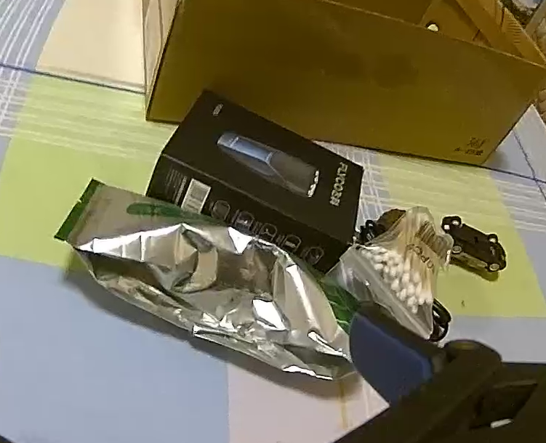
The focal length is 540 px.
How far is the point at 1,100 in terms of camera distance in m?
0.347

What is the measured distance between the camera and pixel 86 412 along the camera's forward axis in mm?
248

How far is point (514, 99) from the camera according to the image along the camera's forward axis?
0.443 m

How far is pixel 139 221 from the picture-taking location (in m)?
0.284

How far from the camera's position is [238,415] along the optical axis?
27.9cm

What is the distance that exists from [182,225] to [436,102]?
0.255m

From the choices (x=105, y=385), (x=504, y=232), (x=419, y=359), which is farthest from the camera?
(x=504, y=232)

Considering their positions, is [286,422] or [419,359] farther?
[286,422]

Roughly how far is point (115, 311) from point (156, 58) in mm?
182

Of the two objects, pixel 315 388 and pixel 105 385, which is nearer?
pixel 105 385

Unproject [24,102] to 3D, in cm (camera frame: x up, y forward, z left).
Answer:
(8.5, 35.5, 17.8)

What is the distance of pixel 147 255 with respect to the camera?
274 mm

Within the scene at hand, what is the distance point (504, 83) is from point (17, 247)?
0.395 metres

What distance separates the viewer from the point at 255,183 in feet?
1.075

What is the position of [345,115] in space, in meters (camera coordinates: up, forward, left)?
(0.083, 0.424, -0.059)

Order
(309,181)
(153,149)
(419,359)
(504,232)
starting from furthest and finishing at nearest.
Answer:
(504,232)
(153,149)
(309,181)
(419,359)

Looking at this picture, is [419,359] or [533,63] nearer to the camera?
[419,359]

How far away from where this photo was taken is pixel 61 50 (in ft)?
1.314

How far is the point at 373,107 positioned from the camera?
42.0cm

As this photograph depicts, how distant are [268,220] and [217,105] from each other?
0.300 ft

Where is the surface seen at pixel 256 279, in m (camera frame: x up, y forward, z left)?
(-0.031, 0.293, 0.009)

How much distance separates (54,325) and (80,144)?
139mm

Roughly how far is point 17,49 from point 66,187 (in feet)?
0.489
